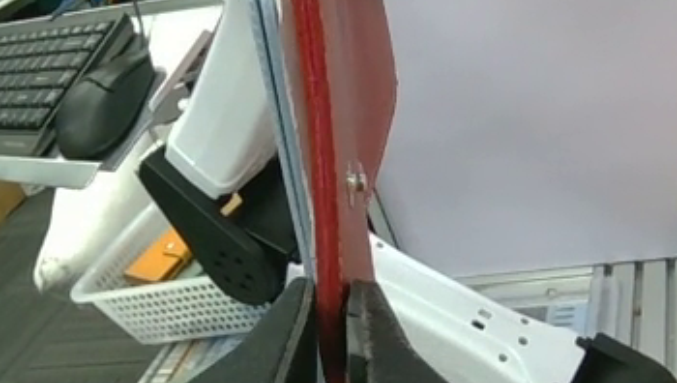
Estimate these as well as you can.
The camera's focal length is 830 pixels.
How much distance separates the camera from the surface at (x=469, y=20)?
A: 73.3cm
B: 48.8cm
A: 73.3cm
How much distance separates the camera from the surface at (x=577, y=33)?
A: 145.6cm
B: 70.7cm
B: 70.7cm
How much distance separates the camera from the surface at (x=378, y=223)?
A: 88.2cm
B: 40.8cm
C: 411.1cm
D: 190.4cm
A: 88.2cm
